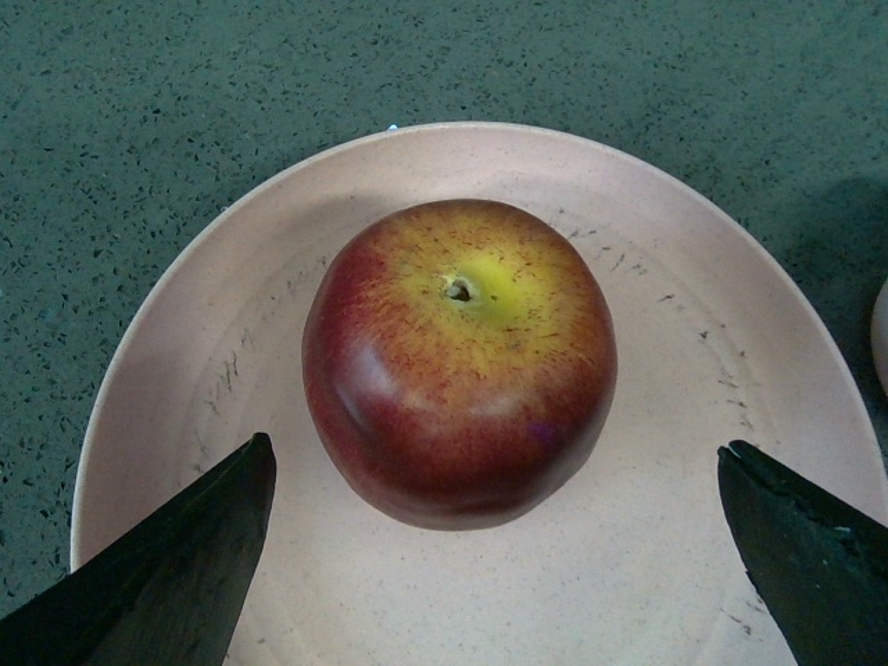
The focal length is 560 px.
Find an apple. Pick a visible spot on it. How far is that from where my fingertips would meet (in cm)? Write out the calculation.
Where the fingertips would meet: pixel (491, 458), depth: about 10.2 cm
Apple: pixel (461, 350), depth: about 11.1 cm
Ahead = object depth - fingertip depth = 11.1 - 10.2 = 0.9 cm
Right of the fingertips: about -0.5 cm
Down from the fingertips: about -2.0 cm
Distance = sqrt(ahead^2 + right^2 + down^2) = sqrt(0.9^2 + (-0.5)^2 + (-2.0)^2) = 2.2 cm
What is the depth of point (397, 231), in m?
0.124
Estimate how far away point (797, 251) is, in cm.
22.1
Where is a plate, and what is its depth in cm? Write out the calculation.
Pixel: (620, 572)
Opposite edges: (99, 394), (858, 394)
Apparent size = 858 - 99 = 759 px
True size: about 21.6 cm
Distance = focal length * true size / apparent size = 560 * 21.6 / 759 = 15.9 cm
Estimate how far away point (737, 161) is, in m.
0.234
